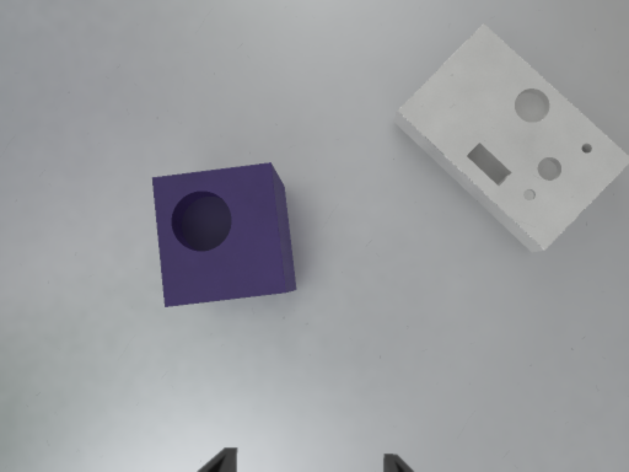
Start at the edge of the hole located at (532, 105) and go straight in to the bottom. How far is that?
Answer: 0.3 inches
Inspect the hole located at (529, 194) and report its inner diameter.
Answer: 0.3 inches
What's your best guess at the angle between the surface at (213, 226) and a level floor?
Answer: 0 deg
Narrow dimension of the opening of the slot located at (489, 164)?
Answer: 0.5 inches
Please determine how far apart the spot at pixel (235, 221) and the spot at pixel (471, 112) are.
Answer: 6.4 inches
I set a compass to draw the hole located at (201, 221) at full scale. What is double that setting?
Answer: 1.2 inches
